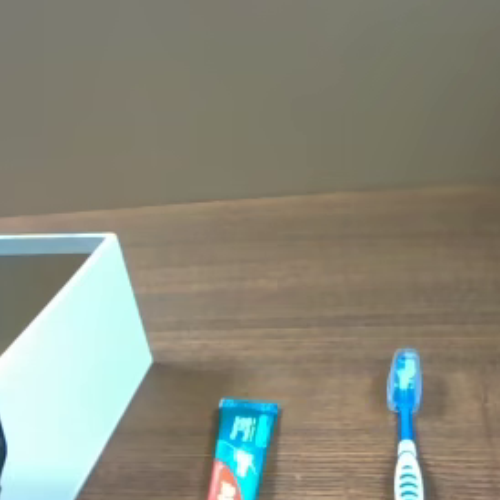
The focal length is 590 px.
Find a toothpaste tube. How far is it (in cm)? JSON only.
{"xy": [247, 416], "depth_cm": 33.6}
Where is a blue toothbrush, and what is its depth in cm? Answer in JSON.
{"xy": [406, 362], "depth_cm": 34.4}
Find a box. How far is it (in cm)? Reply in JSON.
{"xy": [24, 298], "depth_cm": 38.6}
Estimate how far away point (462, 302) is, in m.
0.427
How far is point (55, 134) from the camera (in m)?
0.622
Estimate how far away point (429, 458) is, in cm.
31.0
